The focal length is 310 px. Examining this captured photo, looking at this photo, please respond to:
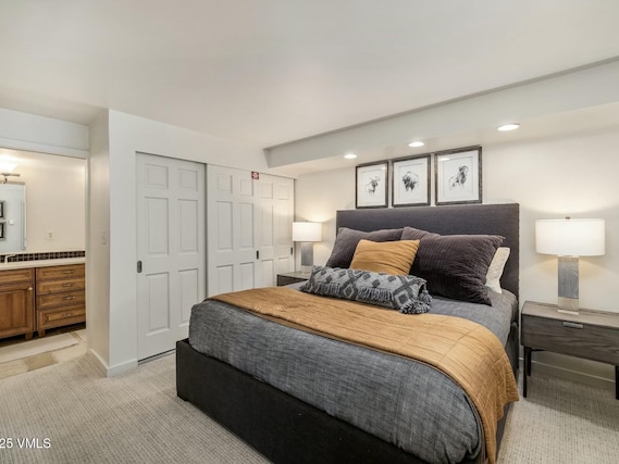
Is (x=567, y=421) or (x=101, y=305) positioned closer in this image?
(x=567, y=421)

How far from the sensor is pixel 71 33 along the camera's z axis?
1.69m

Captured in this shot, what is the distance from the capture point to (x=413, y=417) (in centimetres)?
114

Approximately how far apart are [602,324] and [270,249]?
3291mm

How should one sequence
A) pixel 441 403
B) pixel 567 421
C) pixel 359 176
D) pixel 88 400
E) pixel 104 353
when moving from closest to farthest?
pixel 441 403 < pixel 567 421 < pixel 88 400 < pixel 104 353 < pixel 359 176

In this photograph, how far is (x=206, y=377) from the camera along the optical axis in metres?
2.03

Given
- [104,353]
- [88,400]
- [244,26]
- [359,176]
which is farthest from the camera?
[359,176]

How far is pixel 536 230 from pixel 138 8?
9.54ft

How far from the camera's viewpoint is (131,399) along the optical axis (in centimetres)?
235

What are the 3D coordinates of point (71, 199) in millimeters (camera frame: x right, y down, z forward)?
(-3245, -446, 4382)

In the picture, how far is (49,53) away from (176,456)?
7.97 ft

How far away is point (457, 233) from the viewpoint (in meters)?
2.87

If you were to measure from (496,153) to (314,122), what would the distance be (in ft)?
5.63

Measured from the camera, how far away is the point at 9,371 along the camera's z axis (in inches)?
113

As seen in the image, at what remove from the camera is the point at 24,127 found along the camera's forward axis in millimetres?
2783

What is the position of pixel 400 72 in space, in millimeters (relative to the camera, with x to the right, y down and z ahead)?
(611, -1060, 2036)

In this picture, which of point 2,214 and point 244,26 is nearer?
point 244,26

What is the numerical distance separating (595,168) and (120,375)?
14.0ft

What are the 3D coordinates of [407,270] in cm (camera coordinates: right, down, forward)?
(78, 30, 242)

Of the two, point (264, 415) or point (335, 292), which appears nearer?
point (264, 415)

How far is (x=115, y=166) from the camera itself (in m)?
2.76

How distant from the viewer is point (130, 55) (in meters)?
1.90

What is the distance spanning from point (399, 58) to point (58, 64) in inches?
83.9
